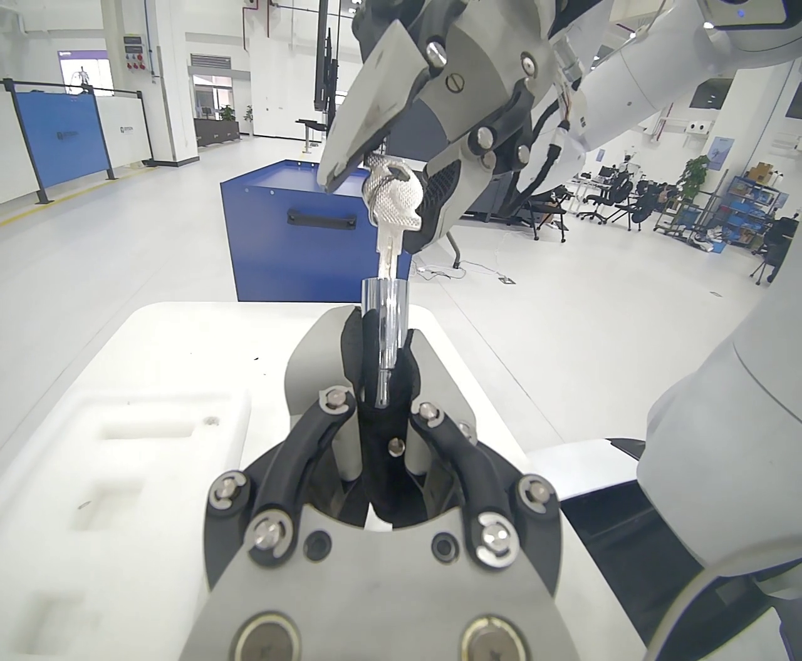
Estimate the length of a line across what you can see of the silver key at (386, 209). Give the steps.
True size ≈ 2.1 cm
Edges: (368, 215), (421, 201)
Size in pixels = √((421 - 368)² + (215 - 201)²) = 55 px
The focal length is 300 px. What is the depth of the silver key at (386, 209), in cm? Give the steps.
Depth = focal length × true size / size in pixels = 300 × 2.1 / 55 = 11.5 cm
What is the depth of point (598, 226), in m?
5.261
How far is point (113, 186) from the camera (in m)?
3.653
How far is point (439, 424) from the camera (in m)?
0.082
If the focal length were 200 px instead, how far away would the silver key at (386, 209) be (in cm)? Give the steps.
Depth = focal length × true size / size in pixels = 200 × 2.1 / 55 = 7.6 cm
